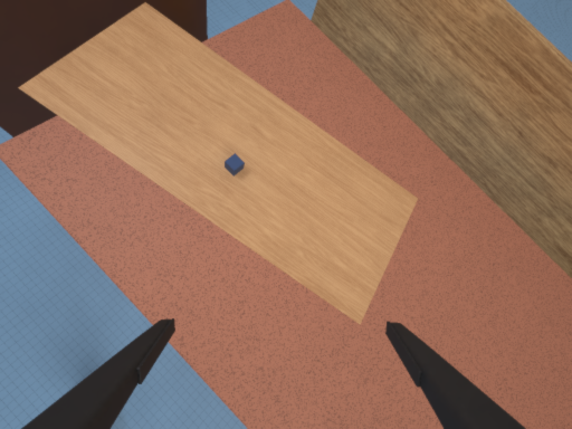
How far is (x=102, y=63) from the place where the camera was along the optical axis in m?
0.444

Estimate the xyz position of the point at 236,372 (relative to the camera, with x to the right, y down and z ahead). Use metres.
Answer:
(-0.067, 0.212, 0.365)

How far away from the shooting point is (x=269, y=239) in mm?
427

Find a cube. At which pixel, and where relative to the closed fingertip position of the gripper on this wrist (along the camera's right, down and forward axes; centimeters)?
(234,164), offset (-7.9, -13.6, 28.3)

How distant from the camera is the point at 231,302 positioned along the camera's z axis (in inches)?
15.31

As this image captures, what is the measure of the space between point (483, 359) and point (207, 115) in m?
0.622

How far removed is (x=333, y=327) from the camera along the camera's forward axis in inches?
16.27

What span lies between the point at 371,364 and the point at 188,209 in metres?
0.363

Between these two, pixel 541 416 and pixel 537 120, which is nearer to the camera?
pixel 541 416

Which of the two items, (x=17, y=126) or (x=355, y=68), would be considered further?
(x=17, y=126)

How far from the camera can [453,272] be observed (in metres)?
0.494

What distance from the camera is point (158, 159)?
1.382ft

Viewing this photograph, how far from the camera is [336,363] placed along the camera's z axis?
40.0 centimetres

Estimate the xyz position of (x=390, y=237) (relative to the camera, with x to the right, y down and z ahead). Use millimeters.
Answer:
(185, 40, 481)

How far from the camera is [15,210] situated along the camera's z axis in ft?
2.892

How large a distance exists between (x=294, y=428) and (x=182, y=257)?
0.276m

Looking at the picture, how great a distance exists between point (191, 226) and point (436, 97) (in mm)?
635

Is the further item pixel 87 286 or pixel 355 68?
pixel 87 286
